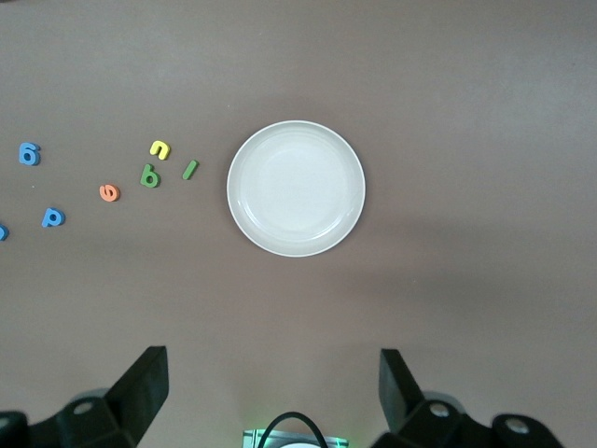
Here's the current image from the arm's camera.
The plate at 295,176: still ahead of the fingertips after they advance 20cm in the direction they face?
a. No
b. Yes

b

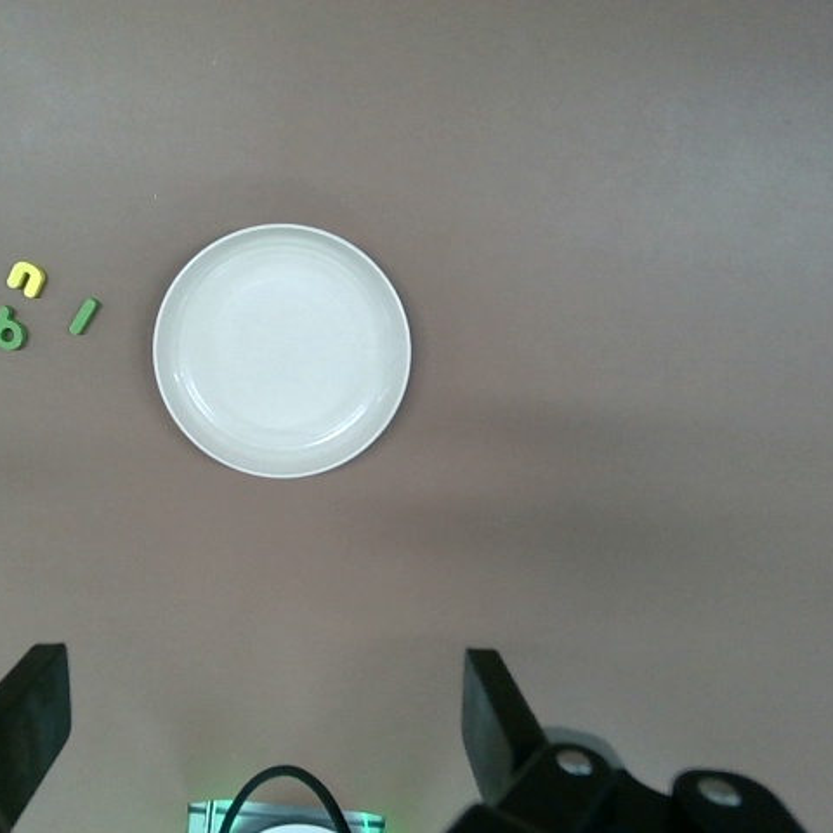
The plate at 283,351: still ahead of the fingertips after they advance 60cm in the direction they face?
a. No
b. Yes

a

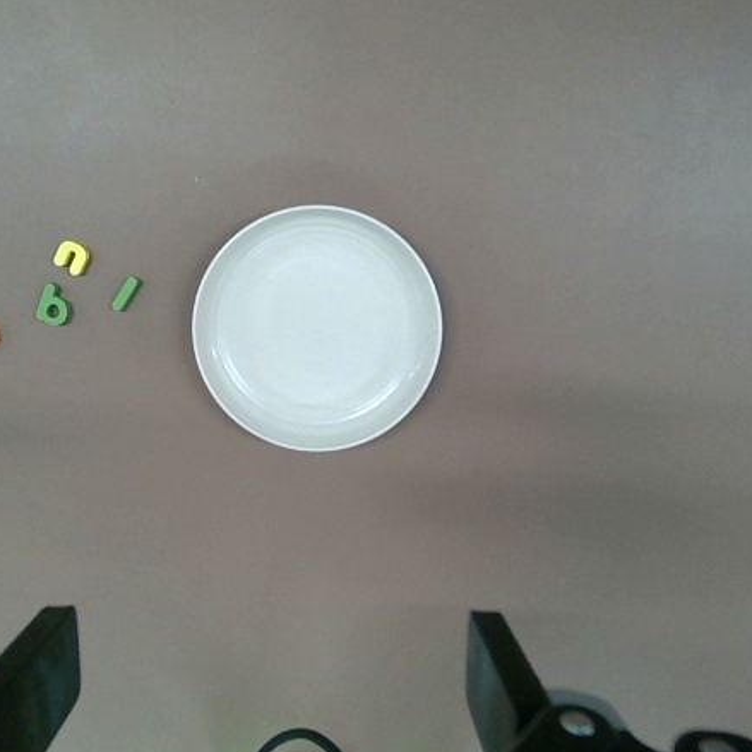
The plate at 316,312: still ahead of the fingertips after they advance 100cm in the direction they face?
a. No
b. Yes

a

